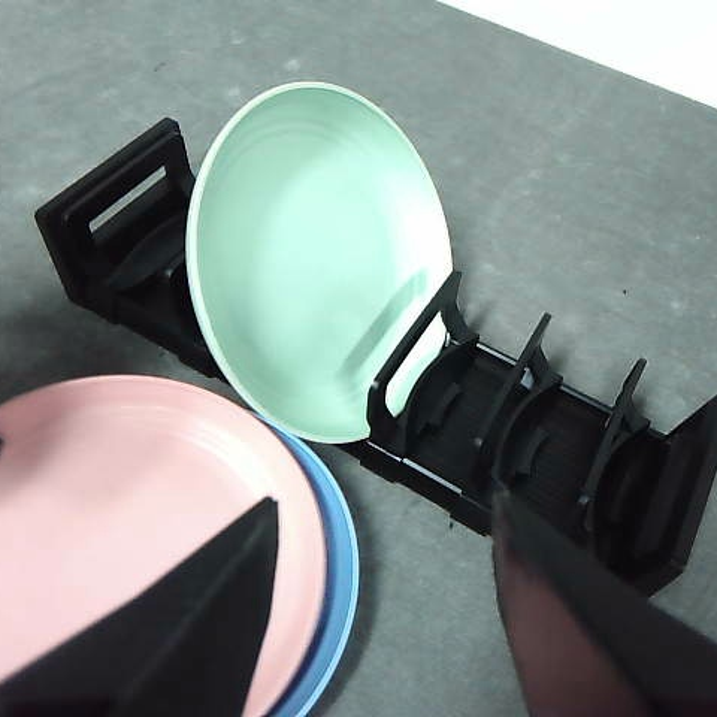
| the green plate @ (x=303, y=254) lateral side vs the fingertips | left |
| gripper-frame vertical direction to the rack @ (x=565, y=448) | down |
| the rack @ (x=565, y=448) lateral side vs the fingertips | right |
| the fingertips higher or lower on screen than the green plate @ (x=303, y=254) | lower |
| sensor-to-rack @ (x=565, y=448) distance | 423 mm |
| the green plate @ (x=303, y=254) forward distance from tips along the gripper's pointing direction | 287 mm |
